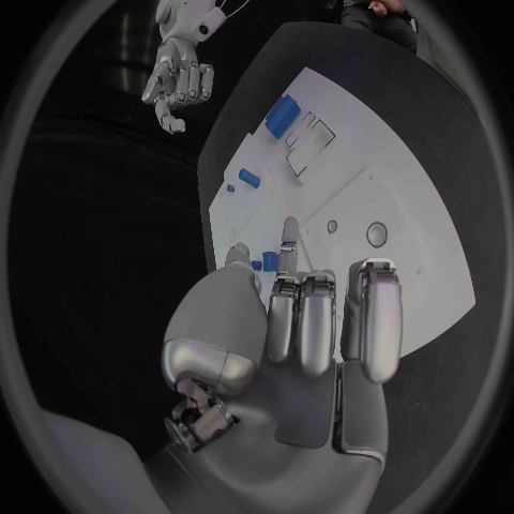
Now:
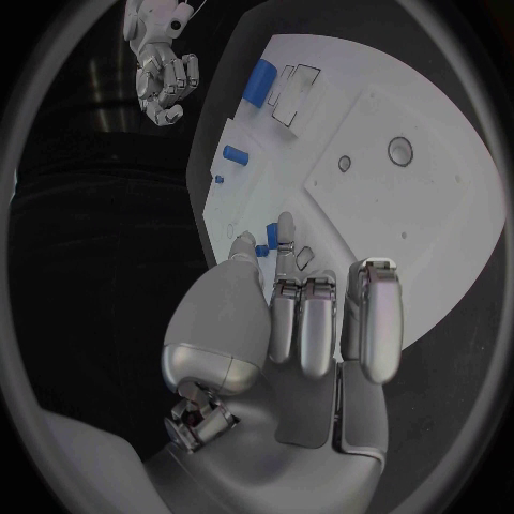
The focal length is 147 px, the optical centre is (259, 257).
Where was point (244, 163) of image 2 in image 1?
[255, 186]
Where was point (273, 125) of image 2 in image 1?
[286, 164]
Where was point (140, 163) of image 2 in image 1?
[156, 133]
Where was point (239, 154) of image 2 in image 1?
[252, 178]
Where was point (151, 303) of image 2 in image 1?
[145, 274]
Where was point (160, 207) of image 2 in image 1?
[167, 182]
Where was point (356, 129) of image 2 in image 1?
[349, 201]
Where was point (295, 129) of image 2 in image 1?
[302, 179]
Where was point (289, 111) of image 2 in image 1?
[301, 160]
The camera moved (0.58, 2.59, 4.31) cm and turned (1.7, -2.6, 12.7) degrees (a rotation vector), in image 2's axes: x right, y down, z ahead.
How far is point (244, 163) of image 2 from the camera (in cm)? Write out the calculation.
Same point in image 1: (255, 186)
Lens distortion: too large to triangulate
Estimated depth: about 20.5 cm
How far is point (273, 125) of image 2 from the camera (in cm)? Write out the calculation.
Same point in image 1: (286, 164)
Lens distortion: too large to triangulate
Estimated depth: about 17.8 cm
